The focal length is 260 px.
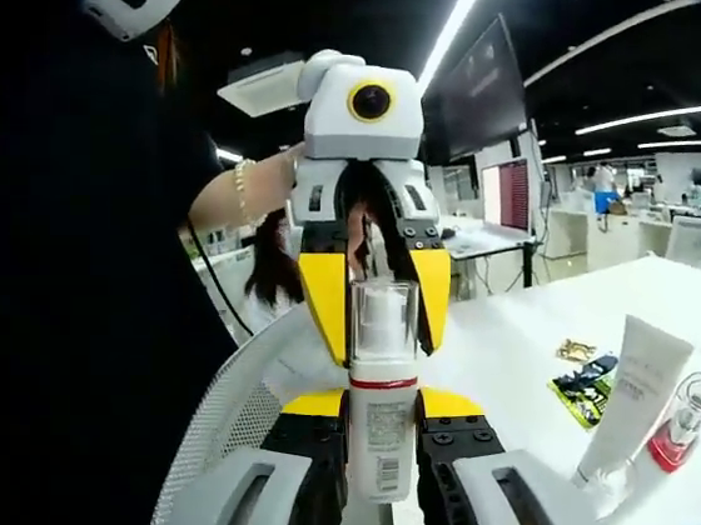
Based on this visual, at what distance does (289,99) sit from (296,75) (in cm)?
47.1

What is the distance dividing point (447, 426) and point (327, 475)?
0.044m

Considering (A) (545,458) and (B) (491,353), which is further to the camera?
(B) (491,353)

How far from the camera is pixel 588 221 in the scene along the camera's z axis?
199.4cm

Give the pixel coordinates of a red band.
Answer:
(679, 424)

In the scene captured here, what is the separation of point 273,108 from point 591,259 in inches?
157.59

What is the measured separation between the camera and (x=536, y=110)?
3.202 meters

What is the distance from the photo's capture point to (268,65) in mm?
1868

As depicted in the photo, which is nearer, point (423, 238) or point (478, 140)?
point (423, 238)

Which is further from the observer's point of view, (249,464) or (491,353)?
(491,353)

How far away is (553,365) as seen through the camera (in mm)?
304

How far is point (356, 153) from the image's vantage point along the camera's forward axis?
0.534ft

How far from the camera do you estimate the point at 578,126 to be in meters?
3.033

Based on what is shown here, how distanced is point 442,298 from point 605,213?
313.5 cm

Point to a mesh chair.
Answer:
[233, 416]

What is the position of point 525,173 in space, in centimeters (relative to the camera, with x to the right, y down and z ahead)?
(49.3, -26.5, 61.0)

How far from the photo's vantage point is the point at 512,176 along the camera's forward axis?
684 millimetres

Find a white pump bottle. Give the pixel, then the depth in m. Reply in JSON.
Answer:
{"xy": [379, 435], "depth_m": 0.088}

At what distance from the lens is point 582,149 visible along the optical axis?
3314 mm

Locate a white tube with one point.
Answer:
(627,393)

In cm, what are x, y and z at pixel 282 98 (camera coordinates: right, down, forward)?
(-80.7, -178.8, 243.2)

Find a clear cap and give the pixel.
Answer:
(382, 318)
